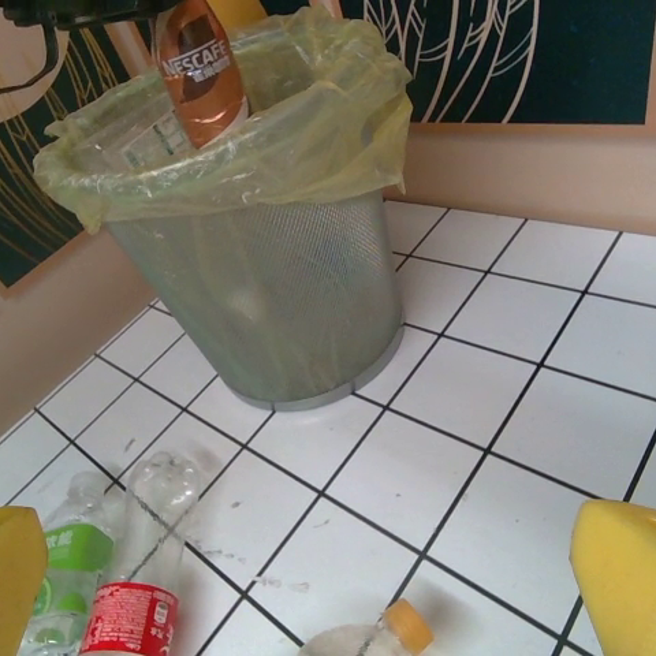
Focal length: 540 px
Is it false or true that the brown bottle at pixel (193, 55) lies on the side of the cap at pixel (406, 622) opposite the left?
false

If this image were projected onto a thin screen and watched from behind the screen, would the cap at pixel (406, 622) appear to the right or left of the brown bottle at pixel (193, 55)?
left

